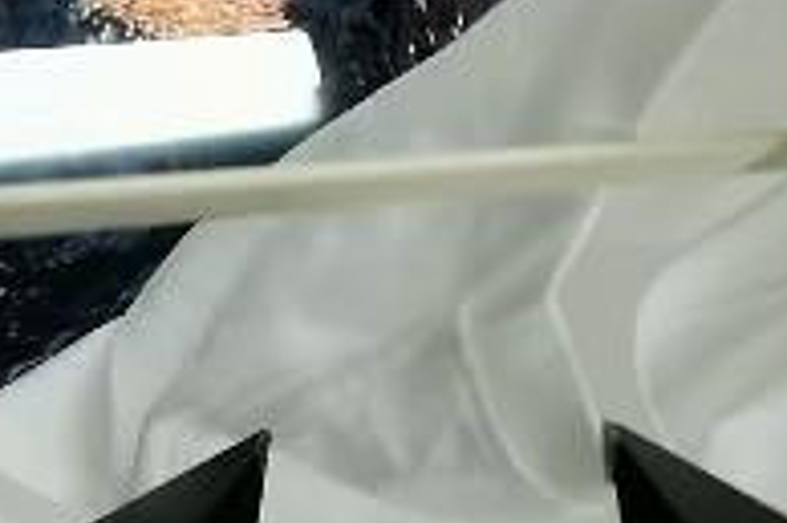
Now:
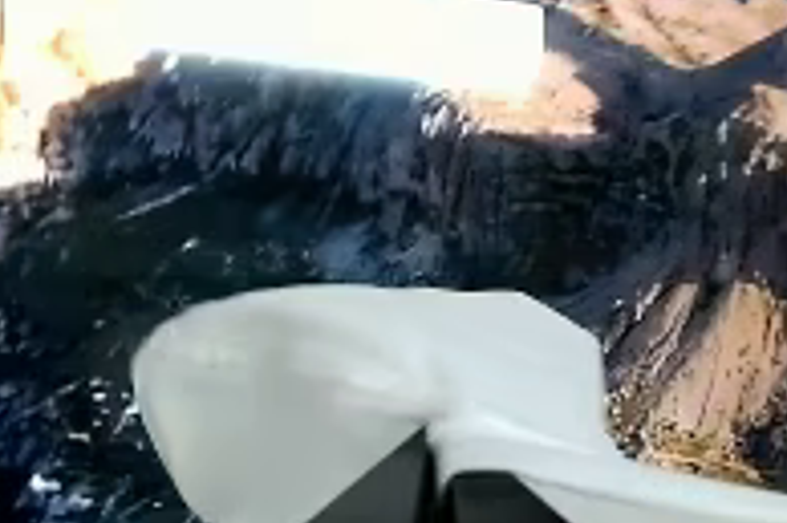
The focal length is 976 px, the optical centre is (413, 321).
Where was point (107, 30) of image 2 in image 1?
out of view
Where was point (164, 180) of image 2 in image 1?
out of view
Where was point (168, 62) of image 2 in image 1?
out of view
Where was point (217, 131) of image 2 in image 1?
out of view
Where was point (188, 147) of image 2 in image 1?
out of view
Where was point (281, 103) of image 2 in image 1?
out of view
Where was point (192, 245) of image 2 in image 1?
out of view
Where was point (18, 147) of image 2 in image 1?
out of view
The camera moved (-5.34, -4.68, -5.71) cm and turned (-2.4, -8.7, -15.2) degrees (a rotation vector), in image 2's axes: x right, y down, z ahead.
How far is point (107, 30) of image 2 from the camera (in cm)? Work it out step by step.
Match in image 1: out of view, so can't triangulate
Depth by eye ≈ 34.9 cm
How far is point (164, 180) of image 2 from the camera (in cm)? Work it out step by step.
Match in image 1: out of view, so can't triangulate
Depth by eye ≈ 35.0 cm
